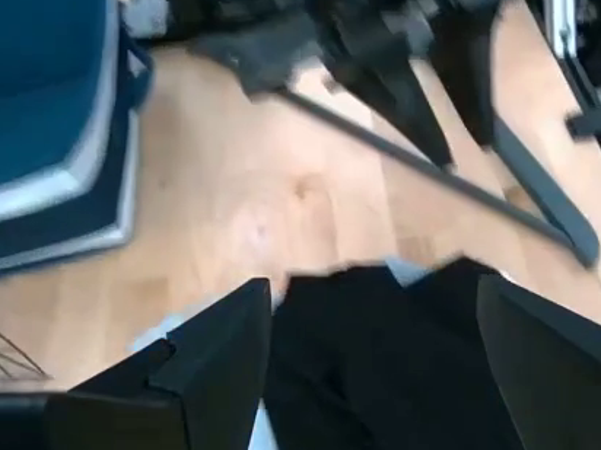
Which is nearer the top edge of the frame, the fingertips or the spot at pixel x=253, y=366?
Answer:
The fingertips
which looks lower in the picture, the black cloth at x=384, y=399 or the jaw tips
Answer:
The black cloth at x=384, y=399
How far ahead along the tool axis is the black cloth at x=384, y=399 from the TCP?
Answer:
Roughly 13.2 cm
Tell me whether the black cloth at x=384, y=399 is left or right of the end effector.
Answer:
Right
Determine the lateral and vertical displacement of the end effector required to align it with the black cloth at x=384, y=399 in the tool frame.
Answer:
2.4 cm right, then 14.9 cm down
